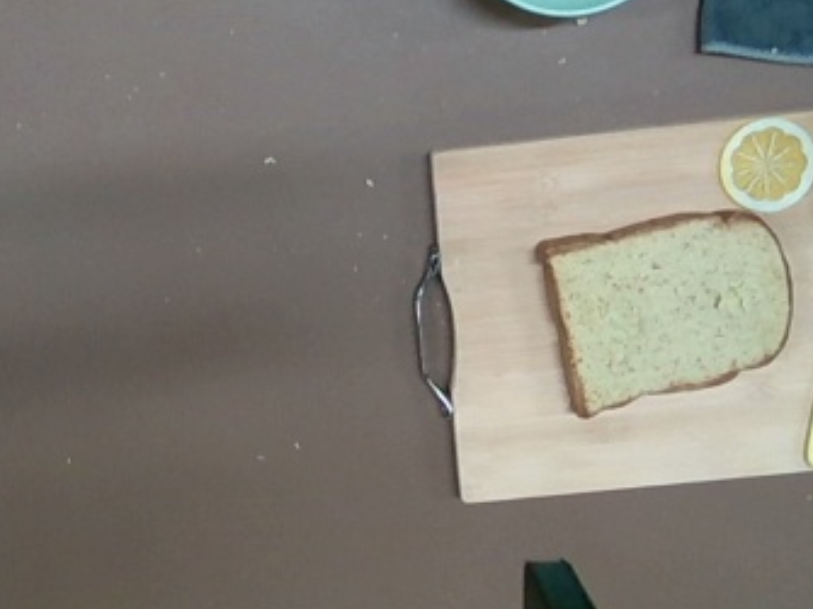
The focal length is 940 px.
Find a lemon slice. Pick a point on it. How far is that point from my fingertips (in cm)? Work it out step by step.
Where the fingertips would meet: pixel (249, 578), depth ≈ 16.4 cm
Lemon slice: pixel (772, 154), depth ≈ 57.3 cm
Ahead = object depth − fingertip depth = 57.3 − 16.4 = 40.9 cm
Right of the fingertips ≈ 29.4 cm
Down from the fingertips ≈ -11.0 cm
Distance = √(ahead² + right² + down²) = √(40.9² + 29.4² + (-11.0)²) = 51.6 cm
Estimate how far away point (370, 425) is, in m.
0.631
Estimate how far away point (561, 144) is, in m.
0.579
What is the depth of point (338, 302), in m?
0.613
